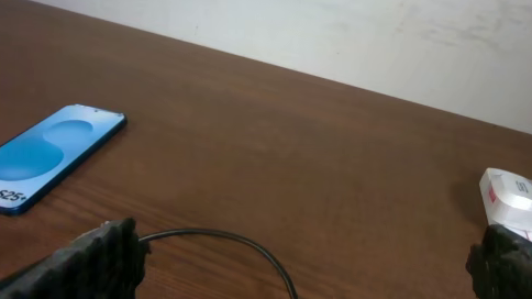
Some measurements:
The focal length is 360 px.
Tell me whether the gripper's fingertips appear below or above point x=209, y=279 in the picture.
Above
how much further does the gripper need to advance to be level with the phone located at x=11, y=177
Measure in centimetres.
Around 18.3 cm
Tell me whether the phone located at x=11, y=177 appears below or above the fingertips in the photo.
Above
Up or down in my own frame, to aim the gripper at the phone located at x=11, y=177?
Down
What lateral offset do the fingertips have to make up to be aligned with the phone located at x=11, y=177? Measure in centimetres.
Left: 26.5 cm
